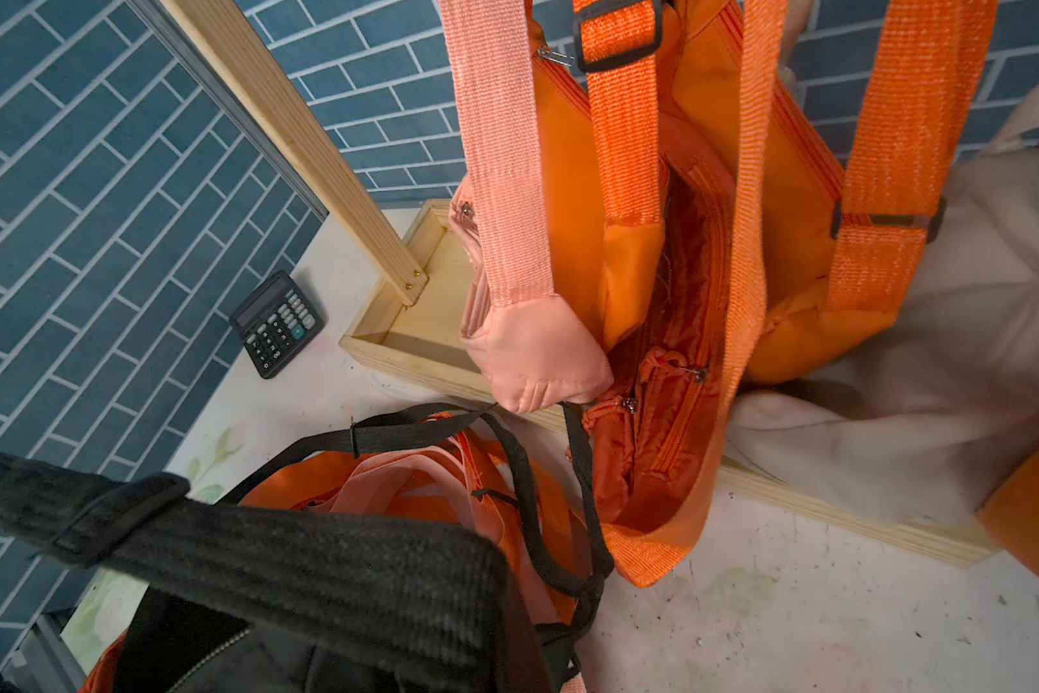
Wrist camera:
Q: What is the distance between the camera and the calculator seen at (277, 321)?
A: Roughly 0.676 meters.
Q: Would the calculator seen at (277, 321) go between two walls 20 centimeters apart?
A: yes
